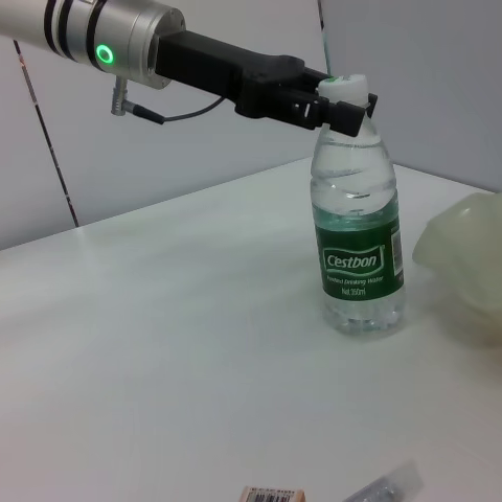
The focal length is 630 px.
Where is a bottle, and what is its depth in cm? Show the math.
Position in the image: (354, 183)
Edges: (348, 136), (367, 332)
Apparent size = √((367 − 348)² + (332 − 136)²) = 197 px
Real size ≈ 14.1 cm
Distance from the camera = focal length × real size / apparent size = 630 × 14.1 / 197 = 45.1 cm
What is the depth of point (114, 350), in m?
0.515
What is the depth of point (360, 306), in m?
0.446
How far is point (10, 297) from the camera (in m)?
0.661
